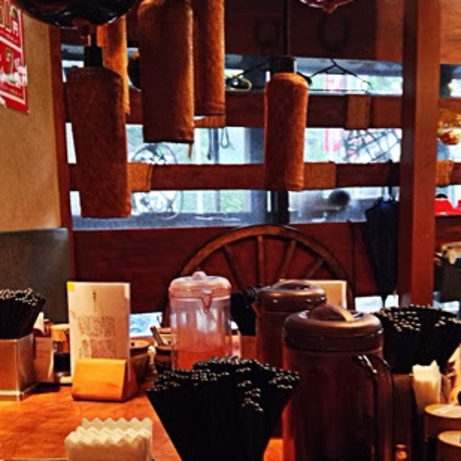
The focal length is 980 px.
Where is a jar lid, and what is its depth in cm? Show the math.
Position in the image: (333, 330)
Endpoints: (284, 327), (382, 331)
Size in the image = √((382 - 284)² + (331 - 327)²) = 98 px
Actual size ≈ 11.0 cm
Depth = focal length × actual size / size in the image = 980 × 11.0 / 98 = 110.0 cm
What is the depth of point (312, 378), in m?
1.09
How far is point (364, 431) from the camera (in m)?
1.09
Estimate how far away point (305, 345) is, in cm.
109.6
